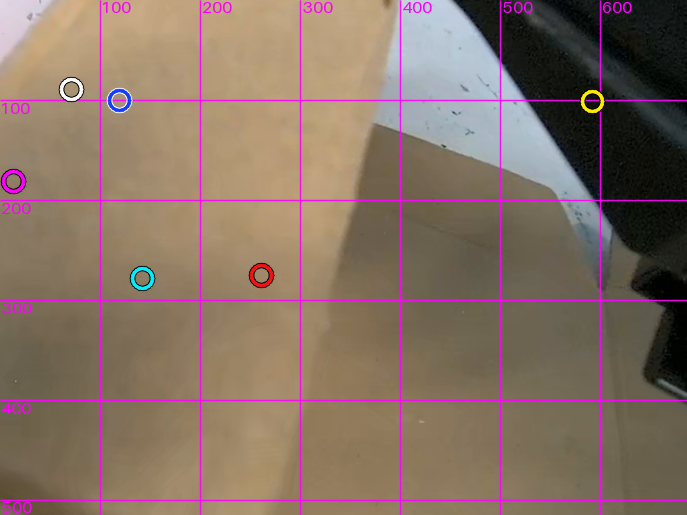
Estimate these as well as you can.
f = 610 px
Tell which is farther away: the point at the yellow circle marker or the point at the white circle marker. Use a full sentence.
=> In terms of distance to the camera, between the point at the yellow circle marker and the point at the white circle marker the larger belongs to the point at the yellow circle marker.
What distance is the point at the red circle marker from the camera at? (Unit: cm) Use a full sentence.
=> The point at the red circle marker has a depth from the camera of 6.3 cm.
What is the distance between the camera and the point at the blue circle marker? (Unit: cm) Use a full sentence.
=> From the lens, the point at the blue circle marker is about 6.7 cm away.
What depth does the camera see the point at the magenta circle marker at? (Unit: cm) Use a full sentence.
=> The point at the magenta circle marker sits 5.6 cm from the camera.
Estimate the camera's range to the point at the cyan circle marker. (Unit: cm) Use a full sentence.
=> Looking through the camera, the point at the cyan circle marker is about 5.7 cm away.
